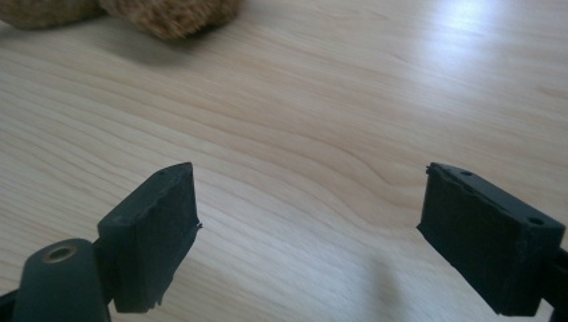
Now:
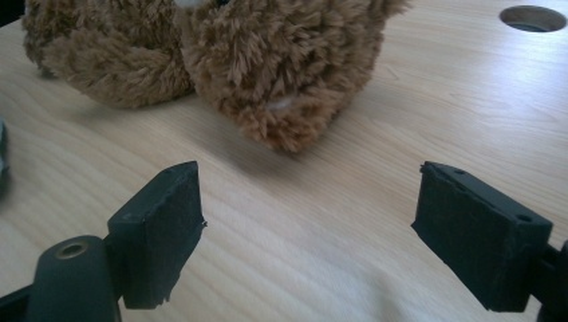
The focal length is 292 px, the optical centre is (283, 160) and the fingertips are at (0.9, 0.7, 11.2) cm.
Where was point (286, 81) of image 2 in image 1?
out of view
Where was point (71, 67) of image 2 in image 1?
out of view
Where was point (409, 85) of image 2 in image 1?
[284, 2]
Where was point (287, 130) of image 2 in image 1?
[168, 12]
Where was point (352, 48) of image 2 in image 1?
out of view
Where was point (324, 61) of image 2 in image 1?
out of view
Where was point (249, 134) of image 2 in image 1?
[140, 20]
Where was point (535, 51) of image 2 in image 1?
out of view
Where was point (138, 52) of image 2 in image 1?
out of view
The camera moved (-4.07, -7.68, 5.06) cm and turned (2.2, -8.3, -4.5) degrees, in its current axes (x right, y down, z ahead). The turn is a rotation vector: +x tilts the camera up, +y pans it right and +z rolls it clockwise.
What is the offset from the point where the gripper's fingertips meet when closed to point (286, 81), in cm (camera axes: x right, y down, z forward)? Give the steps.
Same point in image 1: out of view, so can't triangulate
Depth by eye: about 14.4 cm
Right of the camera = (x - centre x) * depth / focal length = (286 - 283) * 14.4 / 292 = 0.1 cm
Down from the camera = (y - centre y) * depth / focal length = (81 - 160) * 14.4 / 292 = -3.9 cm
Offset = (right, down, depth) - fingertips = (0.1, -3.9, 14.4) - (0.9, 0.7, 11.2) = (-0.8, -4.6, 3.2) cm
If I closed now, would that point be between the fingertips? no
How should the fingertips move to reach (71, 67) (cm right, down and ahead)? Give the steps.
Same point in image 1: out of view, so can't triangulate
Depth by eye: about 20.3 cm
Right of the camera: about -14.9 cm
Down from the camera: about -6.5 cm
Offset = (right, down, depth) - fingertips = (-14.9, -6.5, 20.3) - (0.9, 0.7, 11.2) = (-15.8, -7.2, 9.1) cm
If I closed now, would that point be between the fingertips? no
